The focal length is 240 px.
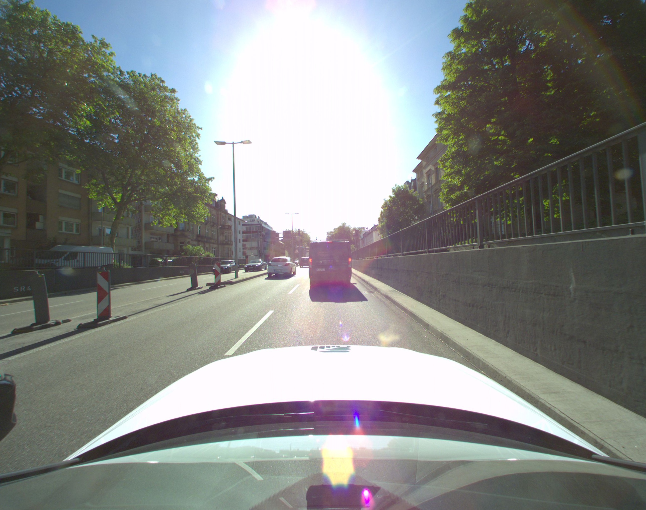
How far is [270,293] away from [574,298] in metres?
8.65

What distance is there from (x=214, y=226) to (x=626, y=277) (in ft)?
210

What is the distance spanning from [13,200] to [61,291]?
679 inches

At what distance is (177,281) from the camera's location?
59.9 feet

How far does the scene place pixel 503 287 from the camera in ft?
11.4

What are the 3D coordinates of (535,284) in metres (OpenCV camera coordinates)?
(2.54, 0.37, 2.95)

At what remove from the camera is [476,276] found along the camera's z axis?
412 centimetres

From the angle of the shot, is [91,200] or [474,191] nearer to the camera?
[474,191]

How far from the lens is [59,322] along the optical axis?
5.60 metres

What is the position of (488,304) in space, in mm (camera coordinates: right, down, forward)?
(2553, 793, 3843)

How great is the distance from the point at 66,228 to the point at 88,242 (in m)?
2.31

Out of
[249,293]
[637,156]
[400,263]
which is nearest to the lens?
[637,156]

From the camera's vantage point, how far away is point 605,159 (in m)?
2.48

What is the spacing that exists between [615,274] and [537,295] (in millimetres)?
875

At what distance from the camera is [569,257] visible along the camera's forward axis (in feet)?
8.28

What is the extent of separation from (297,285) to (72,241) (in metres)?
29.5

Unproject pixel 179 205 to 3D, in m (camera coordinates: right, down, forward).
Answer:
(-16.04, -5.15, 26.23)

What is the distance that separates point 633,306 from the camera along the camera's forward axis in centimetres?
200

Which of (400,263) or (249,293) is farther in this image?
(249,293)

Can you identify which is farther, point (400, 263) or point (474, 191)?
point (474, 191)

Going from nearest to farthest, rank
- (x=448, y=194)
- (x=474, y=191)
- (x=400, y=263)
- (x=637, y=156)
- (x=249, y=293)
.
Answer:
(x=637, y=156), (x=400, y=263), (x=249, y=293), (x=474, y=191), (x=448, y=194)

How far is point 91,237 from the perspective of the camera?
91.6ft

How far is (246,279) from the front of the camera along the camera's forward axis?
14.9m
